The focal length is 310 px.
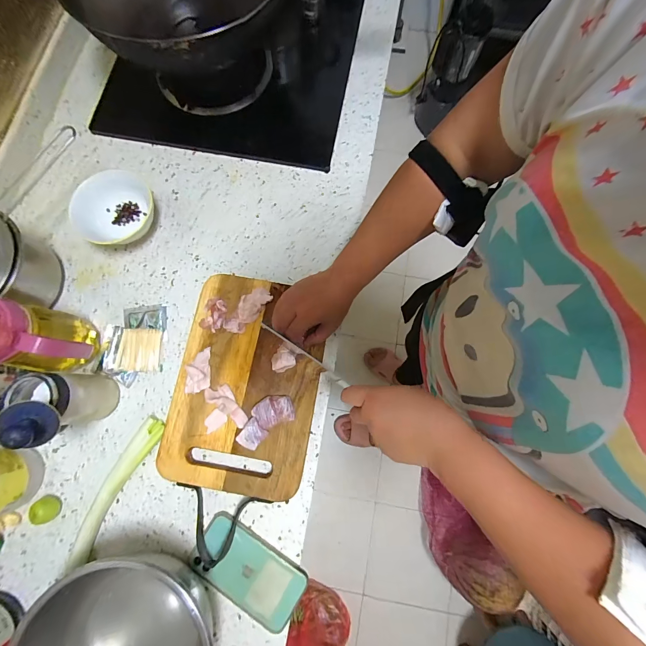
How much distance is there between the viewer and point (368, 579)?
1.105 meters

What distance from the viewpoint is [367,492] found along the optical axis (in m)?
1.267

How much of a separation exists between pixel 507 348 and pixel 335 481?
1.254 metres

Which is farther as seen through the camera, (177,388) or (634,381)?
(177,388)

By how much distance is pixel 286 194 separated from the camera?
53.3 cm

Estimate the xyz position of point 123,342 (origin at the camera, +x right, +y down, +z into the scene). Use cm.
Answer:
(-30.1, 3.0, 46.2)

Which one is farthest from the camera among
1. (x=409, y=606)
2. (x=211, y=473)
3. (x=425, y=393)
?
(x=409, y=606)

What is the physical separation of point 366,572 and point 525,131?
137.7 cm

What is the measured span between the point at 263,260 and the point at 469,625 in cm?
139.3

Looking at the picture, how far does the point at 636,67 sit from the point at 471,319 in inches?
7.55

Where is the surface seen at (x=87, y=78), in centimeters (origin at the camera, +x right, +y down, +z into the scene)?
(-46.2, -48.1, 60.1)

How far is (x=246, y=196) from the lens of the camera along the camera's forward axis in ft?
1.737

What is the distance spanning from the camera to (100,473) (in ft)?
1.425

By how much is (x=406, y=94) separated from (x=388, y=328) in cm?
129.9

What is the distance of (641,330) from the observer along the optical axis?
0.156 metres

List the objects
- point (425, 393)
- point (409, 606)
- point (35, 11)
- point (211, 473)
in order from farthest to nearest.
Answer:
1. point (409, 606)
2. point (35, 11)
3. point (211, 473)
4. point (425, 393)

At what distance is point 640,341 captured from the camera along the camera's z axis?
157 millimetres

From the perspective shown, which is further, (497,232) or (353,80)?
(353,80)

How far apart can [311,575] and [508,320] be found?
1.228m

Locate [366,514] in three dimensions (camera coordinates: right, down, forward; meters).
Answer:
(0.177, 0.772, 1.234)

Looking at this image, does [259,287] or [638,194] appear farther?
[259,287]

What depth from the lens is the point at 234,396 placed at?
436 mm

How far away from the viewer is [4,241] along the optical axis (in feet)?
1.383
